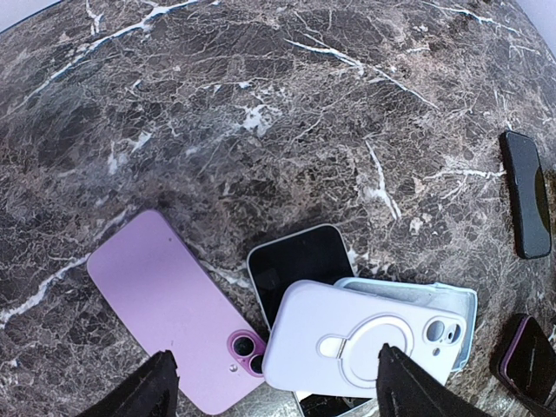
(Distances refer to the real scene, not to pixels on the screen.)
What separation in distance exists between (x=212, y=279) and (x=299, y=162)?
0.356 feet

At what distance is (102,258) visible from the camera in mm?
185

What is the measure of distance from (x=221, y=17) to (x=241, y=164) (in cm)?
15.7

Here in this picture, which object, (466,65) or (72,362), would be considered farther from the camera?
(466,65)

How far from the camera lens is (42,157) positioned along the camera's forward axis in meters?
0.195

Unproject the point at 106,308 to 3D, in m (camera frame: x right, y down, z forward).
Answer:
(-0.118, 0.071, 0.184)

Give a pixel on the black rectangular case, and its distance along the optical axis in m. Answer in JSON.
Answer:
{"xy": [526, 195], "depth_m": 0.250}

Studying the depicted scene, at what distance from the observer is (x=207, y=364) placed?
18.2 cm

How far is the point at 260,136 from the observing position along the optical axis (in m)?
0.227

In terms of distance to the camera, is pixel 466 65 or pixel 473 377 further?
pixel 466 65

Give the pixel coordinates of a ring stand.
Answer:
(365, 340)

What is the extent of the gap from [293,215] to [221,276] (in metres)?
0.067

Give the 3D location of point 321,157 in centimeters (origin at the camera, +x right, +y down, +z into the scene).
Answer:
(4.0, -4.1, 23.1)

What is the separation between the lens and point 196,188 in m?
0.211

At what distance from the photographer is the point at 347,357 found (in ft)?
0.572

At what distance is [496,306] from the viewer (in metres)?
0.233

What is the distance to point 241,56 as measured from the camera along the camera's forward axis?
23.9 cm

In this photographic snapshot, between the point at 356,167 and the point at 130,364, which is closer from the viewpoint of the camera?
the point at 130,364

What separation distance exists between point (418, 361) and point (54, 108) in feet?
1.184
